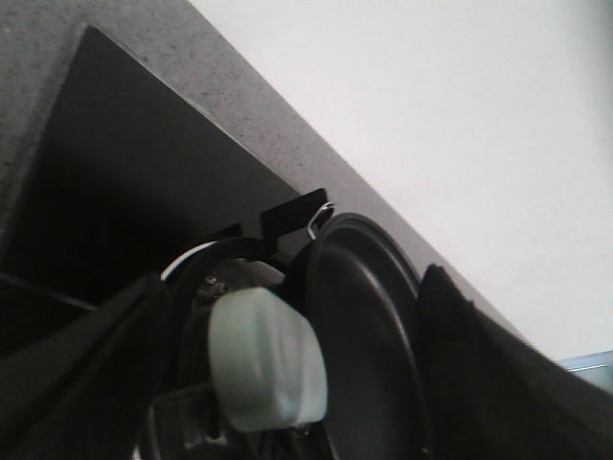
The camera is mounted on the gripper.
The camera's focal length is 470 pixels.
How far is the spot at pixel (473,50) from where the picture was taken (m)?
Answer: ~0.396 metres
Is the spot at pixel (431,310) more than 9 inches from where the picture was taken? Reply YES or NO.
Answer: NO
